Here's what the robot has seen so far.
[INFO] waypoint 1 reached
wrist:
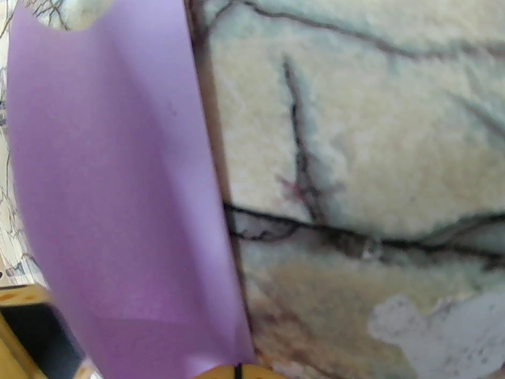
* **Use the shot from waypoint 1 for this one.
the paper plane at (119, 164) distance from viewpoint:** 102 mm
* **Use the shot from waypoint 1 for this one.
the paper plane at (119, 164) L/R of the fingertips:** left
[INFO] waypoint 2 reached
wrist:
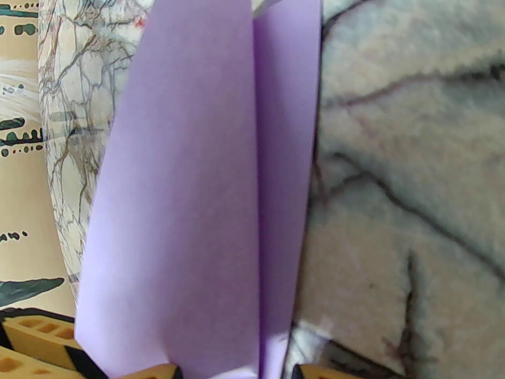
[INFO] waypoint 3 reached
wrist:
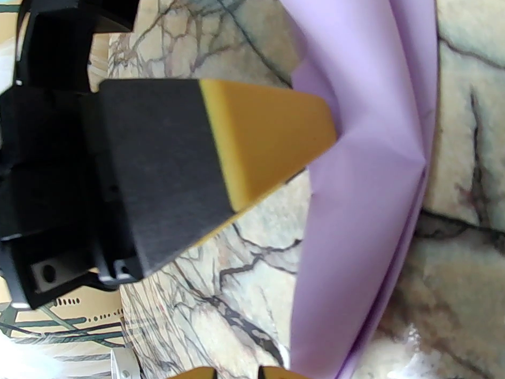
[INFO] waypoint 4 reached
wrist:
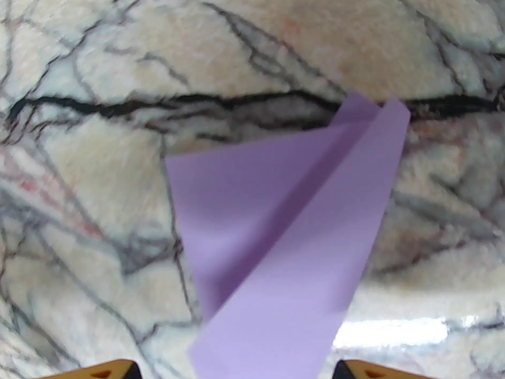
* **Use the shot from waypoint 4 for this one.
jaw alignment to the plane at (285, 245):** right: 12 mm and up: 11 mm
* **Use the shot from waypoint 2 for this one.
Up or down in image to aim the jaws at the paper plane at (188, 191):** up
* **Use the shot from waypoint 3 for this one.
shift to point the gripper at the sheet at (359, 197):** right: 32 mm and up: 33 mm
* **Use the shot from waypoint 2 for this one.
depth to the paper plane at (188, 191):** 81 mm
